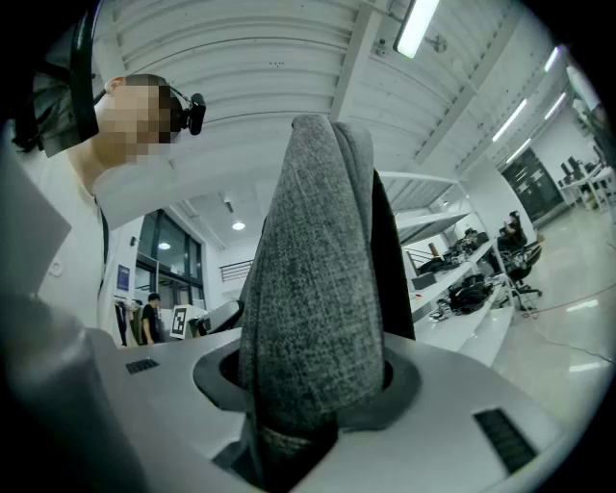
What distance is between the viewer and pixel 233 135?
3.827ft

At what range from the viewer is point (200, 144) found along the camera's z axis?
110.0 cm

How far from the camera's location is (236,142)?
4.066 ft

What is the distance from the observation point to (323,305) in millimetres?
62

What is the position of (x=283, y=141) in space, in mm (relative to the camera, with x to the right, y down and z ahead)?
(-281, -1176, 1407)

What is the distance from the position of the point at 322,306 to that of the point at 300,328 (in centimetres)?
1.4

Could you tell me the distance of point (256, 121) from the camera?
113.1cm

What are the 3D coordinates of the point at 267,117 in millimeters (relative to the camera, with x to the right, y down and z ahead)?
(-409, -1263, 1129)

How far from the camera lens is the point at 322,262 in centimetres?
6.9

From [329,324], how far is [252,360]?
0.136 ft

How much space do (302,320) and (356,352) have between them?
0.029 metres

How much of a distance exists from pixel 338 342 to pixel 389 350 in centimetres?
2.8

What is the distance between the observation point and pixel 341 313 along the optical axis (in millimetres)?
61

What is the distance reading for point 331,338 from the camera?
58 mm

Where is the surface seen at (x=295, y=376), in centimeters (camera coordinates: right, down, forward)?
(-0.6, 5.8, 5.2)

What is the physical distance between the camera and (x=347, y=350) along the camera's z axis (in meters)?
0.056

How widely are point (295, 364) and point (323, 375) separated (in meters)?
0.013

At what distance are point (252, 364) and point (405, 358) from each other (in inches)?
2.79
